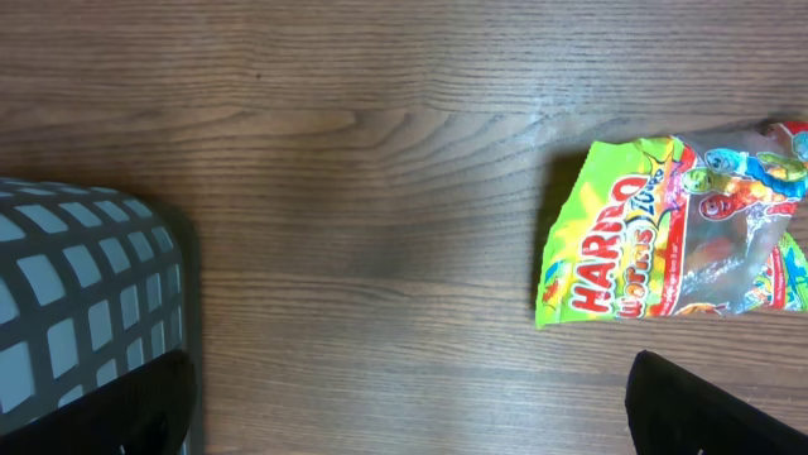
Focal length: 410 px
Operator: Distance between end-effector fingertips and the grey lattice plastic basket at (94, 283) (cm)?
Robot: 18.1 cm.
